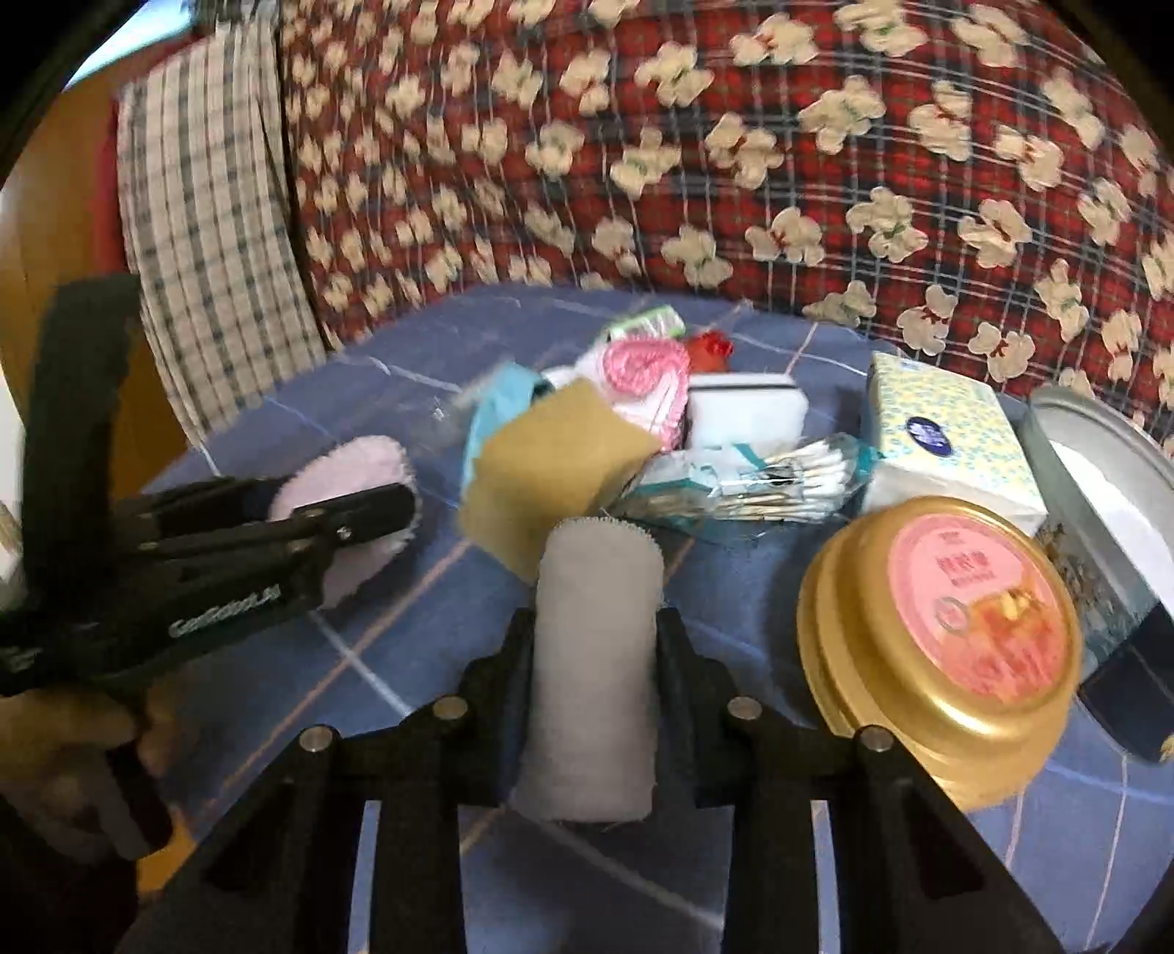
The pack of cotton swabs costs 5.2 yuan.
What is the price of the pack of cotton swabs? 5.2 yuan
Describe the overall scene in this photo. A black gripper holds a pale rolled cloth above a blue surface with pale lines, while a second black gripper is at the left. Around them are small items such as cotton swabs, a gold container with a pink label, a patterned tissue pack and a pink rolled cloth. Behind is a red plaid fabric with cream bear shapes, next to a black and cream checked cloth.
Not the length, the width: how wide is the white rolled towel @ (595, 661)? Roughly is fine. 3 centimeters
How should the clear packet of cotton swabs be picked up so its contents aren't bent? Gently, with a light grip
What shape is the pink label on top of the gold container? Round
